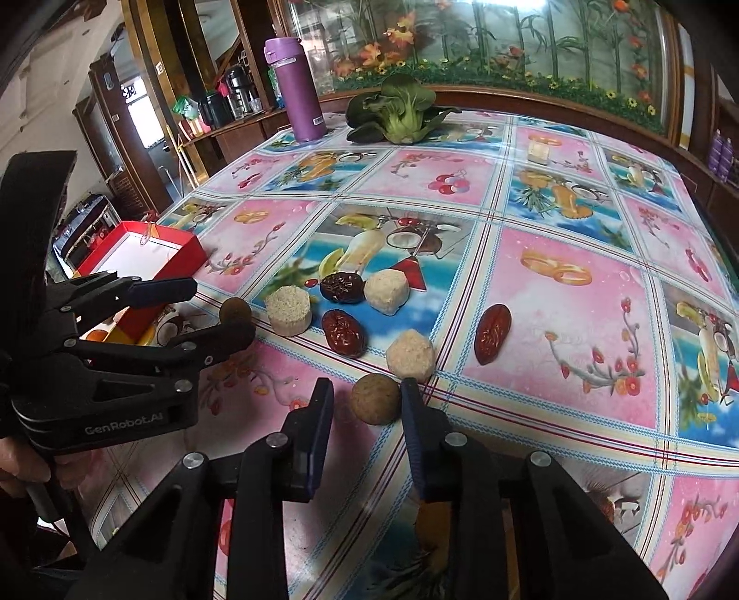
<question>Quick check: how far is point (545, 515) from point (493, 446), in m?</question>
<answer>0.061 m</answer>
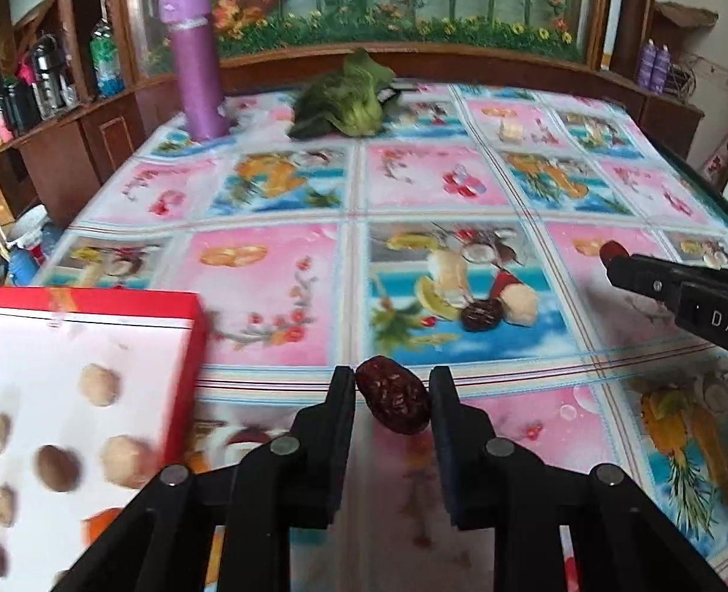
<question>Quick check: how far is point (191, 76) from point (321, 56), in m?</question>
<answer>0.827 m</answer>
